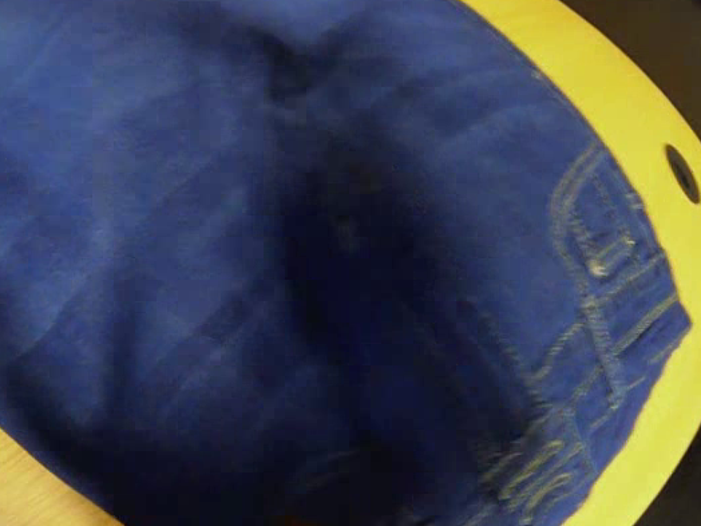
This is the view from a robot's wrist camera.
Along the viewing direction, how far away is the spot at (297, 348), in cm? 12.1 centimetres
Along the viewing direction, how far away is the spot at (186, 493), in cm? 9.7 centimetres
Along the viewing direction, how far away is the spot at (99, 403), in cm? 9.5 centimetres
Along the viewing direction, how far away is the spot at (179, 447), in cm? 10.0 centimetres
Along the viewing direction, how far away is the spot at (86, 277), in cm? 10.1 centimetres
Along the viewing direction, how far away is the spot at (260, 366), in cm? 11.5 centimetres
